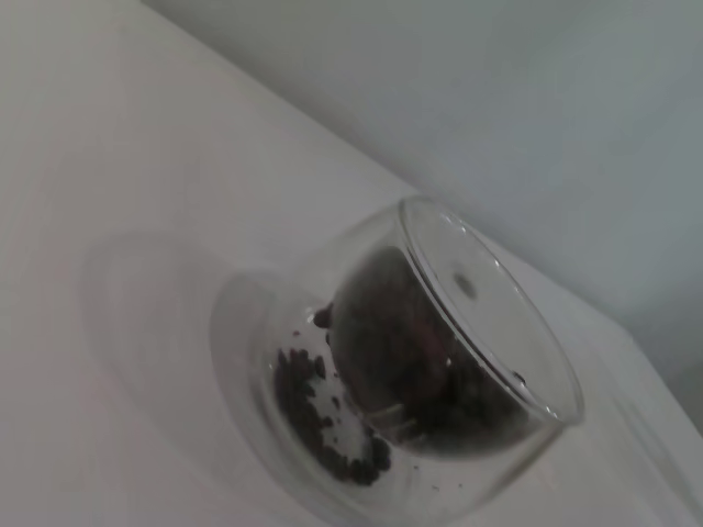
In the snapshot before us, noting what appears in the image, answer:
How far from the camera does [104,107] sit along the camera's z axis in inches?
11.01

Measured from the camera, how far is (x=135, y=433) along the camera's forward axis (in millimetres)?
183

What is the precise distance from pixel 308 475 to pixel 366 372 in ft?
0.140

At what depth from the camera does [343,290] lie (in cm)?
23.2

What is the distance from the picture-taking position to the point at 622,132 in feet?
1.947

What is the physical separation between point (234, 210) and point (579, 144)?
396mm

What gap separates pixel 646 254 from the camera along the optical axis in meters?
0.767

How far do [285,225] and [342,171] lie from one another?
130 millimetres

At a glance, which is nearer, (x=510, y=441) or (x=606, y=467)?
(x=510, y=441)

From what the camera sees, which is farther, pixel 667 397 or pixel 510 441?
pixel 667 397

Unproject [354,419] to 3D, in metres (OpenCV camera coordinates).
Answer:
(0.004, 0.058, 0.251)

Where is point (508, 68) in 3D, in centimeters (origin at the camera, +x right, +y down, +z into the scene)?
(12.3, -14.9, 50.8)

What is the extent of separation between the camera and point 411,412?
20.1 cm

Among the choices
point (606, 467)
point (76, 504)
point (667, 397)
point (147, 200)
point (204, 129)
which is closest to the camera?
point (76, 504)

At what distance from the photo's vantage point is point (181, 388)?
20.7 centimetres

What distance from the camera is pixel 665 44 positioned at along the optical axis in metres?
0.524

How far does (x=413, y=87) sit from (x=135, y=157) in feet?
0.920

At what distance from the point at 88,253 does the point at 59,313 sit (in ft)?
0.099

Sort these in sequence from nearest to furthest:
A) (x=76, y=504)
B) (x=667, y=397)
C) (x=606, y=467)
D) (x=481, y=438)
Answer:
(x=76, y=504), (x=481, y=438), (x=606, y=467), (x=667, y=397)

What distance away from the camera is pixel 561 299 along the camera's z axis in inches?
28.93

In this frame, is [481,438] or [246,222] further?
[246,222]

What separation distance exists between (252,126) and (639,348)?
2.335 feet

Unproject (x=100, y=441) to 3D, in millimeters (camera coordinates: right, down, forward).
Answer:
(-62, 45, 173)
